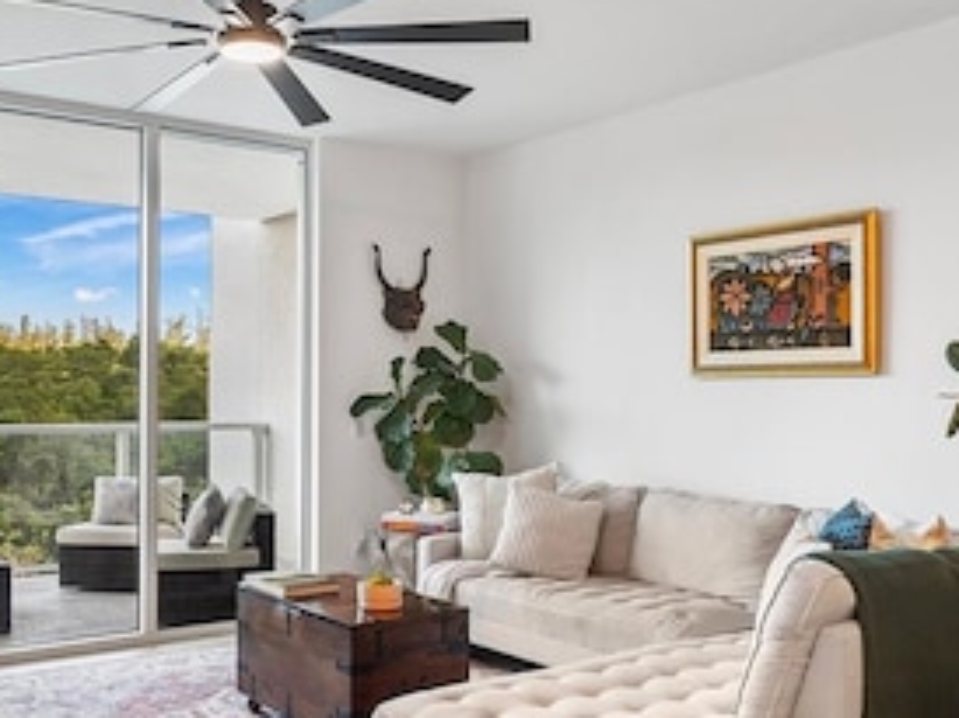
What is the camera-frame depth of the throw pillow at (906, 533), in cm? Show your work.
Edges: (870, 535), (953, 533)
Physical size across the view ≈ 28.9 cm
Apparent size = √((953 - 870)² + (535 - 533)²) = 83 px
Focal length ≈ 1060 px
Depth = focal length · physical size / apparent size = 1060 · 28.9 / 83 = 369.1 cm
